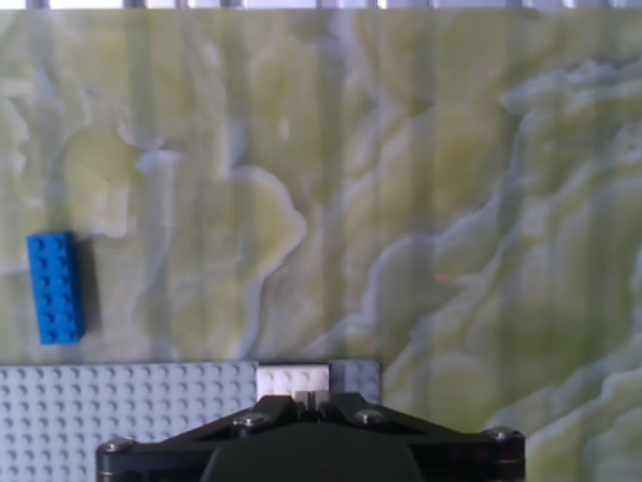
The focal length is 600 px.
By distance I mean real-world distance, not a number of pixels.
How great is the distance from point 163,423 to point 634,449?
0.729ft

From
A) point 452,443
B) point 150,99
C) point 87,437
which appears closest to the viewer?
point 452,443

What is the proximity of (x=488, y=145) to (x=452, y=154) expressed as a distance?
0.02m

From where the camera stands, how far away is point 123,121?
25.7cm

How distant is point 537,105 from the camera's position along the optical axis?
0.855ft

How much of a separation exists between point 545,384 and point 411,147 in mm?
127

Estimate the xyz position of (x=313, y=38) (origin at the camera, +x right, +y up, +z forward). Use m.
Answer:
(-0.003, 0.085, 0.253)

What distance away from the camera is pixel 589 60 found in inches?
10.17

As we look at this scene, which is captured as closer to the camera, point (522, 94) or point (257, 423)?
point (257, 423)

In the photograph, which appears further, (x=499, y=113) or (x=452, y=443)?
(x=499, y=113)

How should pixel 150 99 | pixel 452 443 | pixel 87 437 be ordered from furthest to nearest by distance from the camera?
pixel 87 437 → pixel 150 99 → pixel 452 443

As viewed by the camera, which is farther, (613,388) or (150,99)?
(613,388)

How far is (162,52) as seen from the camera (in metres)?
0.25

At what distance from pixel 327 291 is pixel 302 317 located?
17 mm

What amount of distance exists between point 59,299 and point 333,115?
0.459 feet

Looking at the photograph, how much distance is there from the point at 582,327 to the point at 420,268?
0.264ft

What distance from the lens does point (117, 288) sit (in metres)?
0.27

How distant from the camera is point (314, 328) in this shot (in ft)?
0.90

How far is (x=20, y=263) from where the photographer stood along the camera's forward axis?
26.6 centimetres

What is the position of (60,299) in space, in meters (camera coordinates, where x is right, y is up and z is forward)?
(-0.110, -0.025, 0.257)

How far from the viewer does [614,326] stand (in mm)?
279

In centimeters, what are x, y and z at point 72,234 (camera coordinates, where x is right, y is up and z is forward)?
(-10.8, 0.3, 26.4)

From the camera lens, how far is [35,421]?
0.909ft
